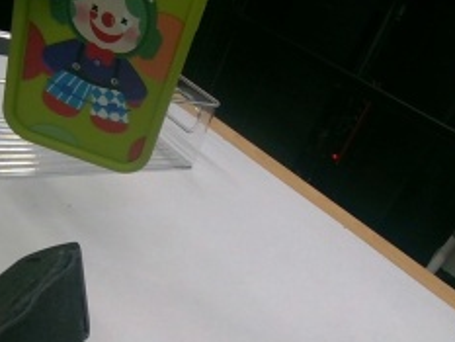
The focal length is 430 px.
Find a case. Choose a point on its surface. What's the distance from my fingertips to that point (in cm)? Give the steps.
Where the fingertips would meet: pixel (270, 257), depth: about 11.2 cm
Case: pixel (102, 65), depth: about 12.4 cm
Forward = object depth - fingertip depth = 12.4 - 11.2 = 1.2 cm
Right of the fingertips: about -4.8 cm
Down from the fingertips: about -5.5 cm
Total distance = sqrt(forward^2 + right^2 + down^2) = sqrt(1.2^2 + (-4.8)^2 + (-5.5)^2) = 7.4 cm
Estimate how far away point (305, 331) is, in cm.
29.8
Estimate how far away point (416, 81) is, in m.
1.552
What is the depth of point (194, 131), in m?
0.433
